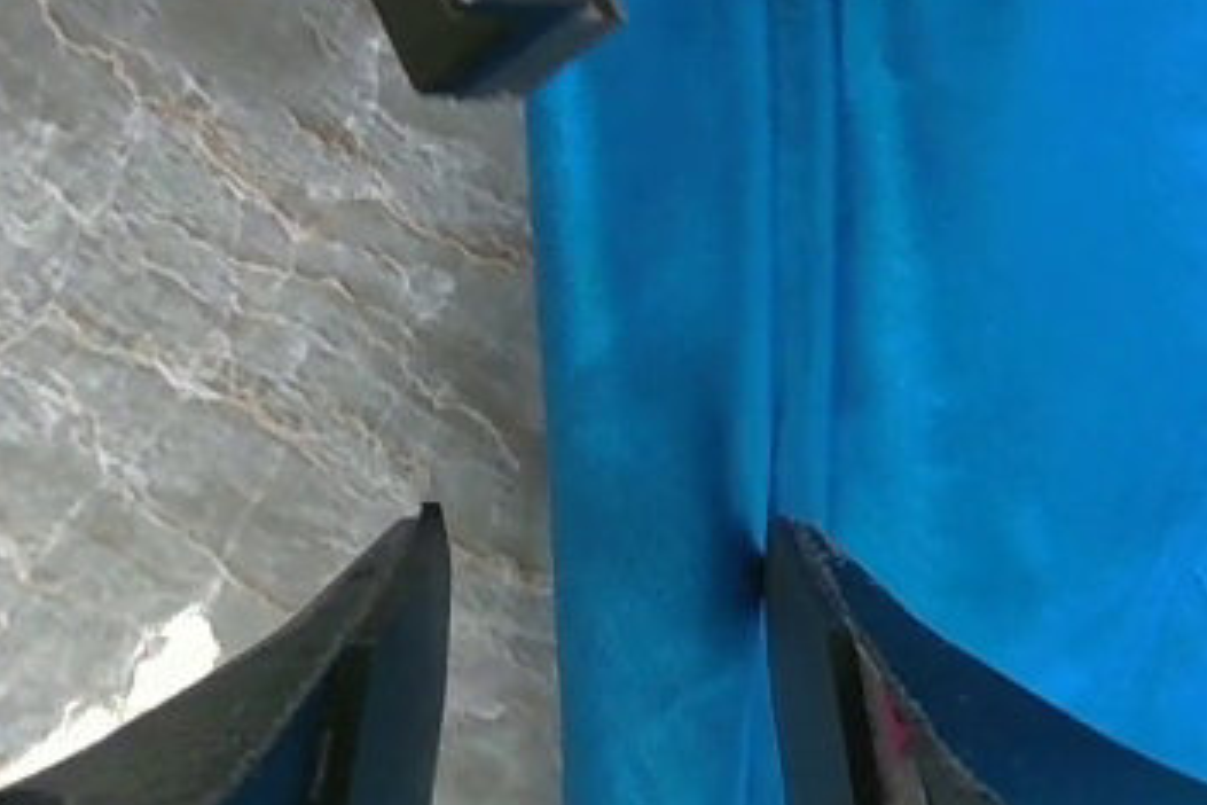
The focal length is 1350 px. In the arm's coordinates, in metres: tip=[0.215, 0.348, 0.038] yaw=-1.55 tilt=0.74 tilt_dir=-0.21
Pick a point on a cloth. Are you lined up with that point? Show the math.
Cloth: at (1136, 173)
Going straight down, the gripper lands at: (583, 522)
Offset right in the image ≈ 0.073 m
Offset up in the image ≈ 0.041 m
Image right, in the arm's axes = (cos(yaw), sin(yaw)) = (cos(-1.55), sin(-1.55)) = (0.021, -1.000)
Image up, in the arm's axes = (-sin(yaw), cos(yaw)) = (1.000, 0.021)
Move = offset right · image right + offset up · image up = 0.073 · (0.021, -1.000) + 0.041 · (1.000, 0.021) = (0.043, -0.072) m
New position = tip + move = (0.215, 0.348) + (0.043, -0.072) = (0.258, 0.276) m
Distance to move = √(0.043² + (-0.072)²) = 0.084 m
Lined up (within 0.02 m)? 0.084 ≥ 0.02, so no
